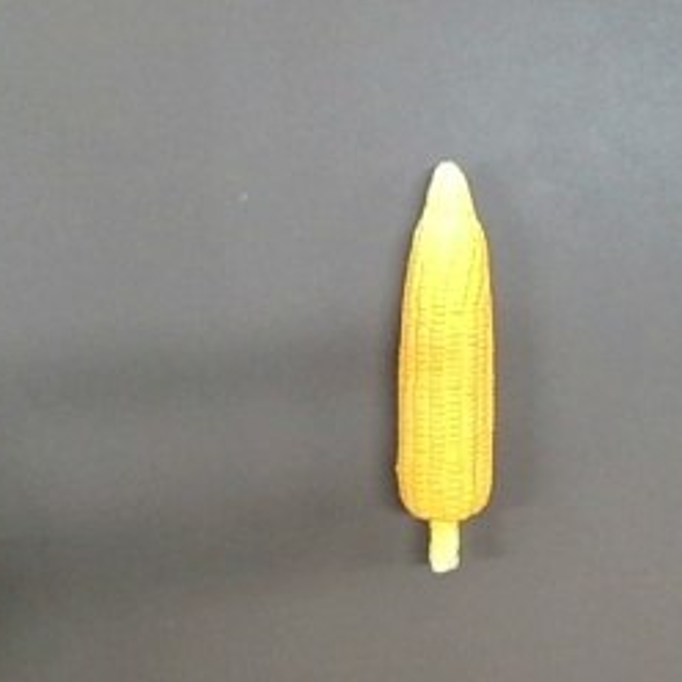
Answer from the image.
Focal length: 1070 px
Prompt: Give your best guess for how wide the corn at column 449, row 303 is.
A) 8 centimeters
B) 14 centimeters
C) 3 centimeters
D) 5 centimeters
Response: D

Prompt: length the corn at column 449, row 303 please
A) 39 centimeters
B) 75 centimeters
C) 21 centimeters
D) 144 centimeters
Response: C

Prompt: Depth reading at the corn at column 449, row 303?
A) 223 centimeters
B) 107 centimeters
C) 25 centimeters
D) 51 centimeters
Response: D

